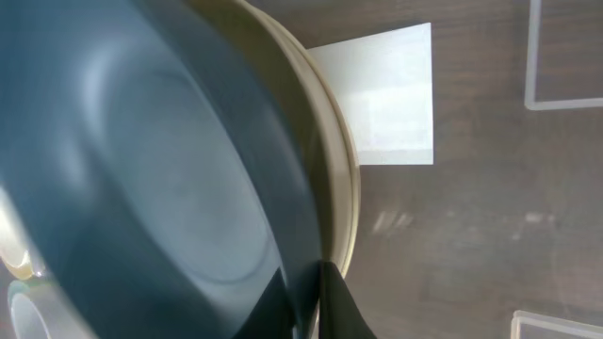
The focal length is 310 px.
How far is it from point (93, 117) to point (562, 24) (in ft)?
0.734

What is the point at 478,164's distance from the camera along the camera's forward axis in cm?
15.3

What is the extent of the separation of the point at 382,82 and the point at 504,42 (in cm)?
5.8

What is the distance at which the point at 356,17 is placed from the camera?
17.1cm

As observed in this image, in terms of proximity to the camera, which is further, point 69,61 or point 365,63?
point 365,63

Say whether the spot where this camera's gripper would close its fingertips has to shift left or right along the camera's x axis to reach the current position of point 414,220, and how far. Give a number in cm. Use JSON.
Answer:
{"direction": "right", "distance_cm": 6.6}

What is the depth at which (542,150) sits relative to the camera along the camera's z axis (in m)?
0.140

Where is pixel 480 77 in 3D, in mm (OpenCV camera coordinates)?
(88, -44, 147)

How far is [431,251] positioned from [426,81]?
0.306 feet

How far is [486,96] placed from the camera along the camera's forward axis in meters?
0.147

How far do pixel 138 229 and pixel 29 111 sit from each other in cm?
7.9

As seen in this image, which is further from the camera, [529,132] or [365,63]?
[365,63]

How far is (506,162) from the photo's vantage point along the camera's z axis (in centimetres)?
14.7

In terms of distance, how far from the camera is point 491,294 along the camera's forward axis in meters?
0.159

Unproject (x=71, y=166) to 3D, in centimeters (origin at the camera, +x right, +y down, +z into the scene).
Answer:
(-12.3, -0.1, 16.3)

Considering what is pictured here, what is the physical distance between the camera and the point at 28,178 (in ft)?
0.518

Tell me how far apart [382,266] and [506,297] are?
0.209ft

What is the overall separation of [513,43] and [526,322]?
137mm

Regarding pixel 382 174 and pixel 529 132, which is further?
pixel 382 174

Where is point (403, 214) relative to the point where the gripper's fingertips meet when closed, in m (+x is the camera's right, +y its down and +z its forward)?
(0.060, -0.008, 0.080)

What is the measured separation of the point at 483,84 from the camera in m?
0.147

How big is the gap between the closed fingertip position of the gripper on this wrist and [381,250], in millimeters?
105

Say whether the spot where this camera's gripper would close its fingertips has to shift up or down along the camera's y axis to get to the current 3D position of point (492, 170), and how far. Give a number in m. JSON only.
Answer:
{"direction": "up", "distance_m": 0.034}

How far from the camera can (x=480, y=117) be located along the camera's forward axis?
0.492 ft

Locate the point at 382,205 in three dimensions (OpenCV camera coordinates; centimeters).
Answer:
(5.0, 2.2, 18.0)
